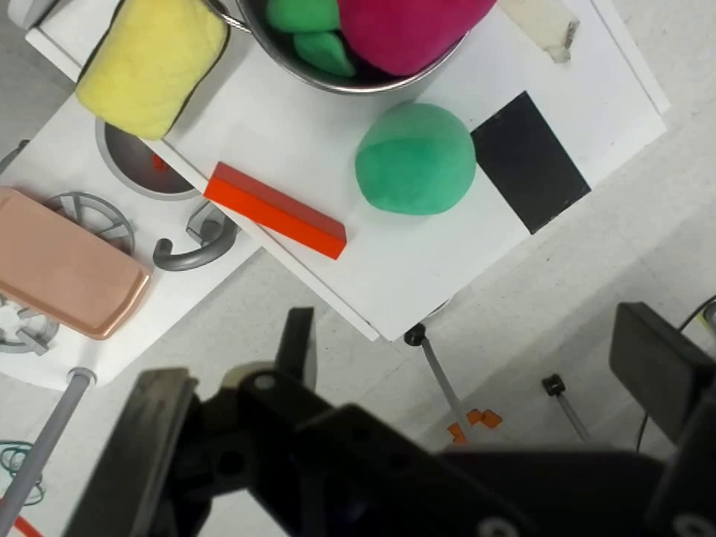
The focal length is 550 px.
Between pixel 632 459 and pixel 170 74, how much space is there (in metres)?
0.259

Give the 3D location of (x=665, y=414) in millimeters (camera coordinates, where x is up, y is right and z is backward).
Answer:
(-36, 75, -133)

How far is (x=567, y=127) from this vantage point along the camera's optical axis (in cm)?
33.9

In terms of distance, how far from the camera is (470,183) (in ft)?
0.993

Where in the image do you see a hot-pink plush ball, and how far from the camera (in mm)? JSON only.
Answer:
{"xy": [406, 33], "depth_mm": 243}

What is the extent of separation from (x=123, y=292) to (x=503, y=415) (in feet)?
3.437

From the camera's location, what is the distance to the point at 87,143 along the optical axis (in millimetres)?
703

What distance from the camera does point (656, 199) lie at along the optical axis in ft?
3.932

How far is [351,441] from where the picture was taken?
89 millimetres

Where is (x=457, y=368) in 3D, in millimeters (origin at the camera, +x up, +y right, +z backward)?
(-251, 249, -1365)

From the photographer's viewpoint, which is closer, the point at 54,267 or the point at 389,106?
the point at 389,106

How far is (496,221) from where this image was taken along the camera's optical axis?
0.366 m

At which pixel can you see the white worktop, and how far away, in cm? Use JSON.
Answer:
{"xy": [310, 142], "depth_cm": 33.8}

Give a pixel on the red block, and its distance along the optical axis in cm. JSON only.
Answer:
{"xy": [276, 210], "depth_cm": 32.7}

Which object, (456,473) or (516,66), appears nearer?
(456,473)

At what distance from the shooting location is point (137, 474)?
0.088 m

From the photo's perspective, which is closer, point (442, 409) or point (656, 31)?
point (656, 31)

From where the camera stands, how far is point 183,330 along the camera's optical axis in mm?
1365

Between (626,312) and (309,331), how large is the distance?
0.089 meters

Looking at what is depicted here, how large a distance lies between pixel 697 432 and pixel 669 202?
1.295 meters

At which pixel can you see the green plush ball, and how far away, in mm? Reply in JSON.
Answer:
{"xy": [416, 158], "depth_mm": 288}
